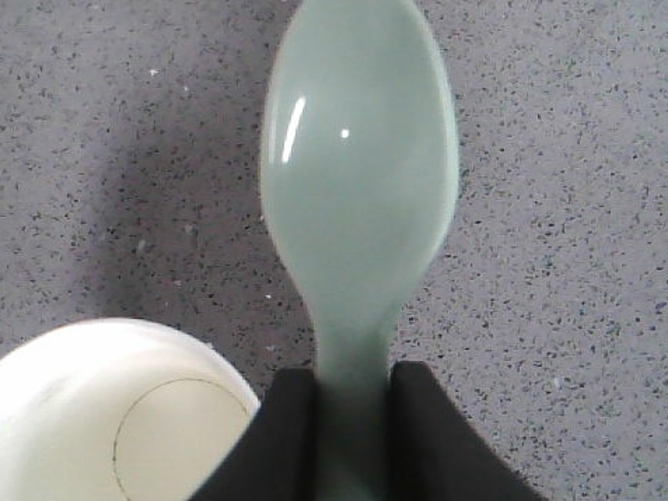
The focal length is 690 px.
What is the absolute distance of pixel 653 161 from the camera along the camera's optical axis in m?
0.33

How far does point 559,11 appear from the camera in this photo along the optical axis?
342 mm

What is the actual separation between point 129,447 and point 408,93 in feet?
0.71

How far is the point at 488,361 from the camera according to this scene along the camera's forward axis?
0.30 meters

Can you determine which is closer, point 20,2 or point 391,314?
point 391,314

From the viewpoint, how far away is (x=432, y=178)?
12.9 cm

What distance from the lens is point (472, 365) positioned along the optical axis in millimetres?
305

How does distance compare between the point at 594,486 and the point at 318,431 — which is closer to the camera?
the point at 318,431

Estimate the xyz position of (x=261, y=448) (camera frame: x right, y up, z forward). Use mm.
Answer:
(-9, -25, 89)

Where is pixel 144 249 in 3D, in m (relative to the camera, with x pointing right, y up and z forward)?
(-0.084, 0.000, 0.310)

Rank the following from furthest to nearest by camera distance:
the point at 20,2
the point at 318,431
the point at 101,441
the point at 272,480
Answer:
the point at 20,2 > the point at 101,441 > the point at 318,431 > the point at 272,480

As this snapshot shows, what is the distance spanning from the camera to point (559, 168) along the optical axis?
0.32 m

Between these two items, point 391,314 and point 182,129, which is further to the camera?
point 182,129

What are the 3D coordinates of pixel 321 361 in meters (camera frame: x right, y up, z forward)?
(-0.002, -0.018, 0.113)

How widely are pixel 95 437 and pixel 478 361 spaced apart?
0.16 metres

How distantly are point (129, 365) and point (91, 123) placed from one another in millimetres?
137

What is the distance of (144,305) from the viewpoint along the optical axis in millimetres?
305

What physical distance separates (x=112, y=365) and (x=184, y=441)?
0.248 ft

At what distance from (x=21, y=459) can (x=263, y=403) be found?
0.445 feet

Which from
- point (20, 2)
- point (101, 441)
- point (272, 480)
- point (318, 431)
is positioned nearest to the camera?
point (272, 480)

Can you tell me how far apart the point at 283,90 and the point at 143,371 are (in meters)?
0.16

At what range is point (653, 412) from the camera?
30.4 centimetres

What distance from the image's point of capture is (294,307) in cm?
30.8
